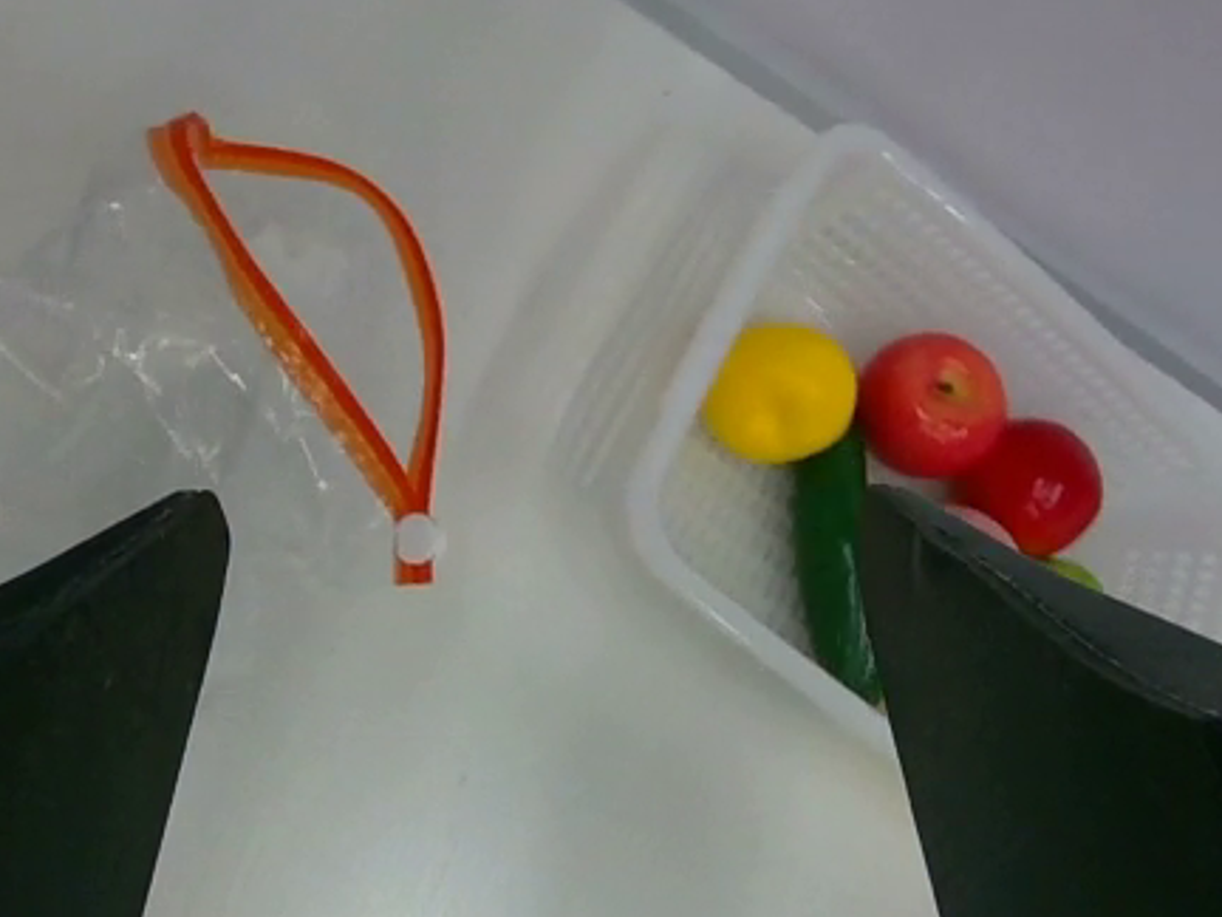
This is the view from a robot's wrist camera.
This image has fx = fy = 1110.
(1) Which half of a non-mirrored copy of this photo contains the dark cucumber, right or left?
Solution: Right.
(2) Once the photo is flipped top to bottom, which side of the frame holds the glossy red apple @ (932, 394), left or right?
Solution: Right.
